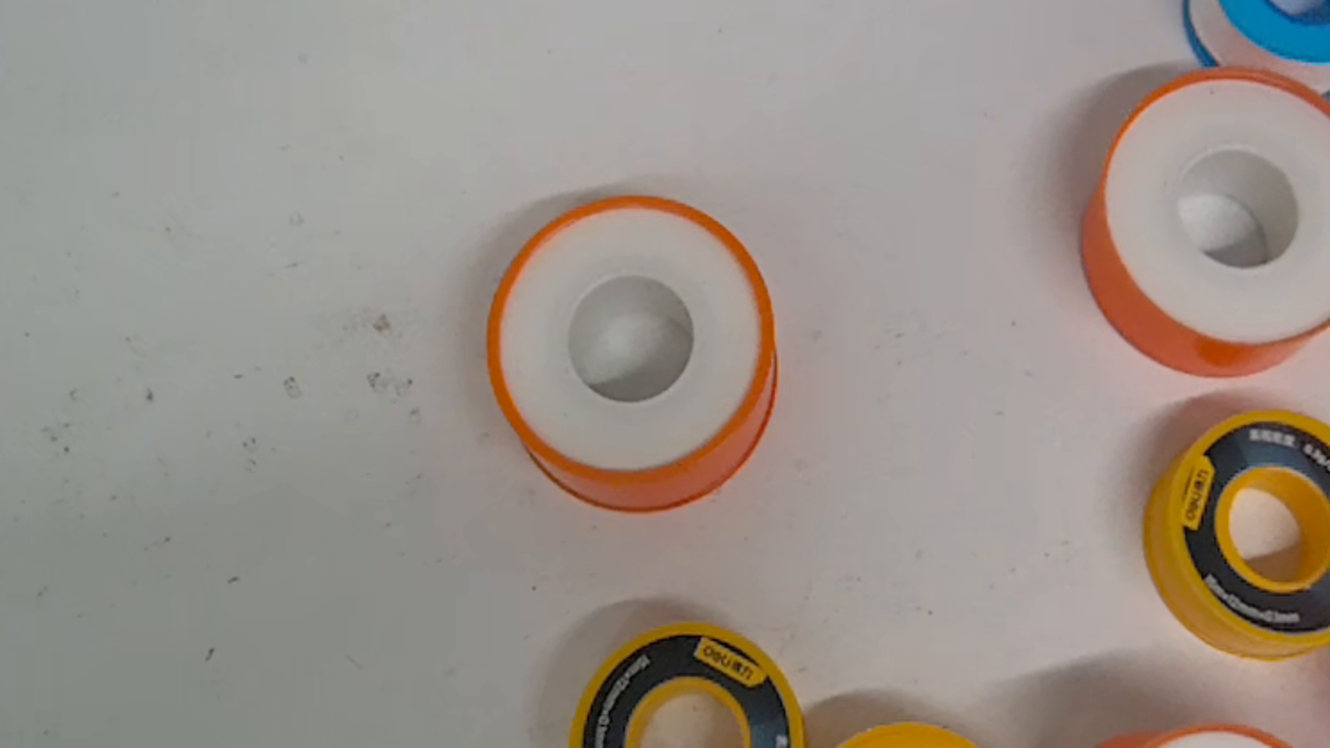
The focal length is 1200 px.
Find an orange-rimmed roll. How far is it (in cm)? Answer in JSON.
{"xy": [632, 350], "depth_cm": 31.6}
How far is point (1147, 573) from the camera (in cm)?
30.2
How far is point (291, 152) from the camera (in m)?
0.330
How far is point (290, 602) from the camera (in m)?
0.300
